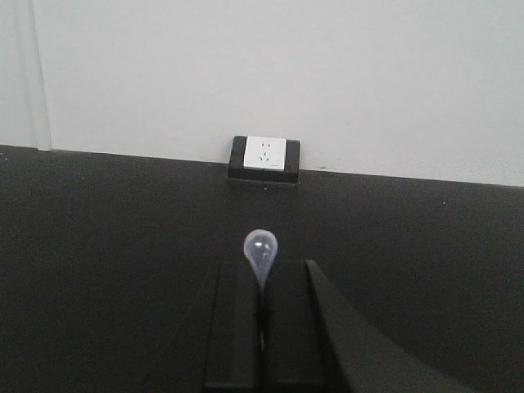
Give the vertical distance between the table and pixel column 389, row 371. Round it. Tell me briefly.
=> It's 10 inches up.
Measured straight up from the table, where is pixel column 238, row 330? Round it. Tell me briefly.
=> Its height is 10 inches.
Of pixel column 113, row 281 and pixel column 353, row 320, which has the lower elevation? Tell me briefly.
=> Pixel column 113, row 281 is lower.
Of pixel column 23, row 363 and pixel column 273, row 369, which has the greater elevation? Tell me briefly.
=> It's pixel column 273, row 369.
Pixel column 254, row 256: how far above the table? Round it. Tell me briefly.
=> Its height is 10 inches.
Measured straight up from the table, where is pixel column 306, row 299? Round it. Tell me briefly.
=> It's 10 inches up.
